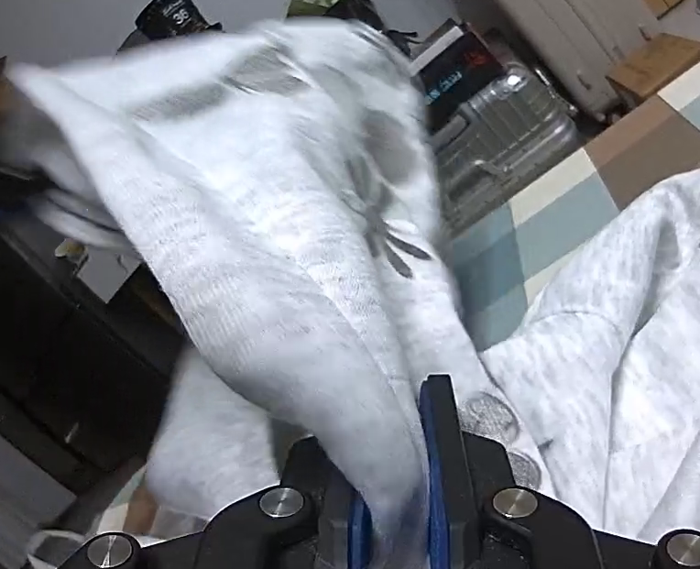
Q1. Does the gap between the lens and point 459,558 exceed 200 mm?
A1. no

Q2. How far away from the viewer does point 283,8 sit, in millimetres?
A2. 1595 mm

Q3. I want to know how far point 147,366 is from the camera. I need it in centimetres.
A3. 178.8 cm

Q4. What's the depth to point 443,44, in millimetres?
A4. 999 mm

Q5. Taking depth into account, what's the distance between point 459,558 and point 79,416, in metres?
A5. 2.373 m

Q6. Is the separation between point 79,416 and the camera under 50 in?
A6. no

